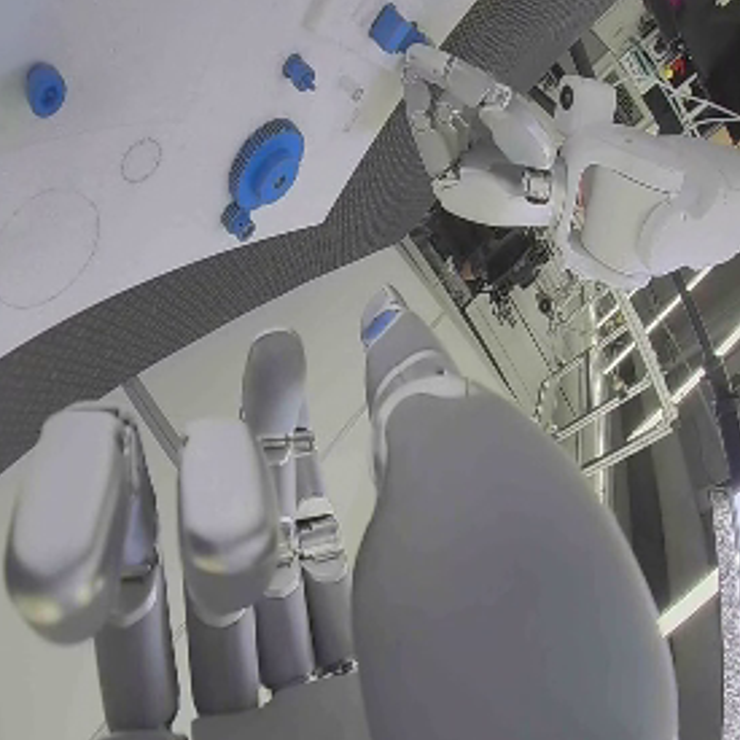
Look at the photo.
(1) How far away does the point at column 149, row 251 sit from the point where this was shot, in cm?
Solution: About 22.4 cm.
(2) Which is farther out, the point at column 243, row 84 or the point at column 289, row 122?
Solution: The point at column 289, row 122.
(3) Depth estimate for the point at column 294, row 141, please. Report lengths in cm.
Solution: About 24.9 cm.
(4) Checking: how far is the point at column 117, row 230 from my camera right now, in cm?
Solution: About 18.6 cm.
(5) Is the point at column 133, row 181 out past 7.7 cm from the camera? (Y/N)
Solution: Y.
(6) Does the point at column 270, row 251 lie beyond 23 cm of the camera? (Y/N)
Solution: Y.
